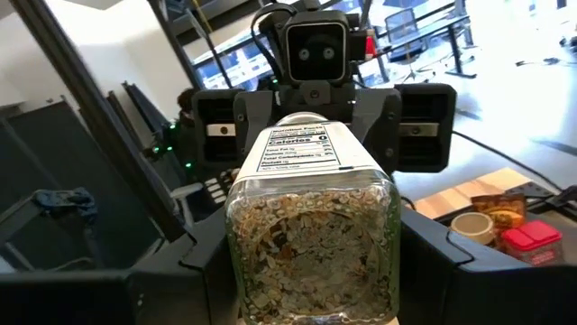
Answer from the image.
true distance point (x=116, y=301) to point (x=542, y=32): 4.89 meters.
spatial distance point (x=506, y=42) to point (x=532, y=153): 2.61 meters.
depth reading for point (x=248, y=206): 0.07 meters.
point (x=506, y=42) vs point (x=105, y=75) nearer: Point (x=105, y=75).
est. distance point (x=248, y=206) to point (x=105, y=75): 3.94 meters.
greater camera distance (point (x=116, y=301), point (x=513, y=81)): Point (x=513, y=81).
